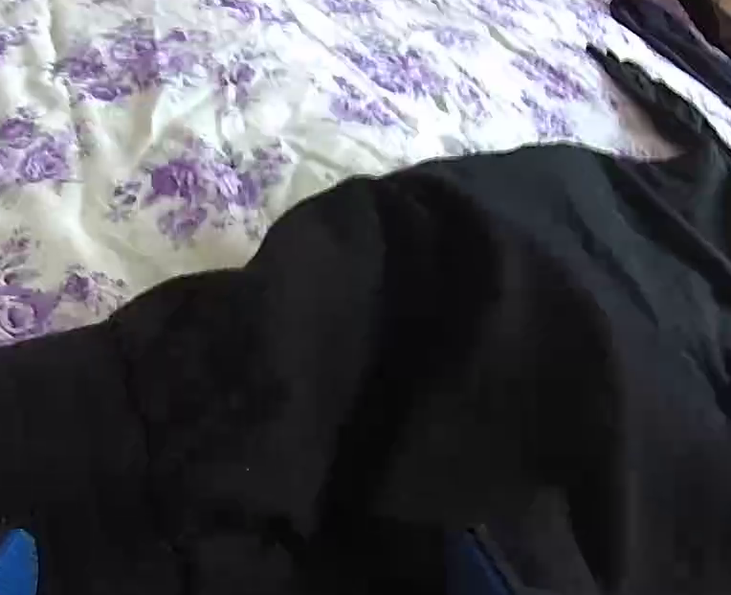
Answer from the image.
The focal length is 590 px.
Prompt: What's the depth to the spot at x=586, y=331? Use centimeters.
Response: 16.4 cm.

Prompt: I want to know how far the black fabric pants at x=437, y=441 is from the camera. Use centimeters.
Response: 14.1 cm.

